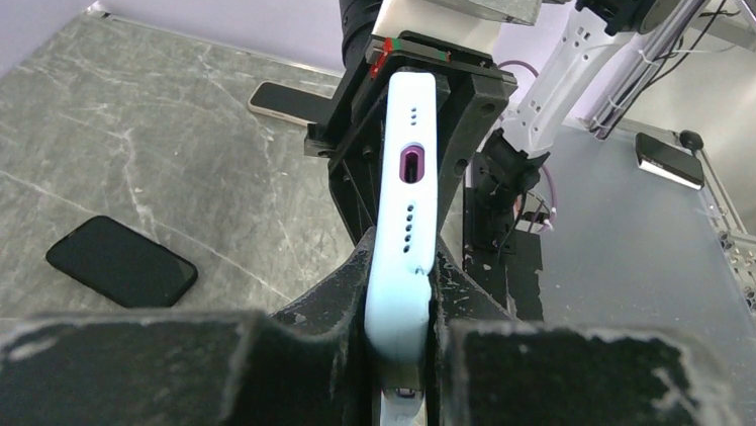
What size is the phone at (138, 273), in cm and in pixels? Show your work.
Actual span ~ 15.4 cm
Endpoints: (67, 235), (180, 296)
Apparent span = sqrt((180 - 67)**2 + (296 - 235)**2) = 128 px
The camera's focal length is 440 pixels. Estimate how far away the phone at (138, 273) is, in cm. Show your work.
Depth = focal length * actual span / apparent span = 440 * 15.4 / 128 = 52.9 cm
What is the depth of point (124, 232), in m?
0.522
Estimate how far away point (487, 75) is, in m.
0.202
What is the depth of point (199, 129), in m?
0.665
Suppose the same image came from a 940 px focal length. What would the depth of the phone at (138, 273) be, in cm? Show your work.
Depth = focal length * actual span / apparent span = 940 * 15.4 / 128 = 113.1 cm
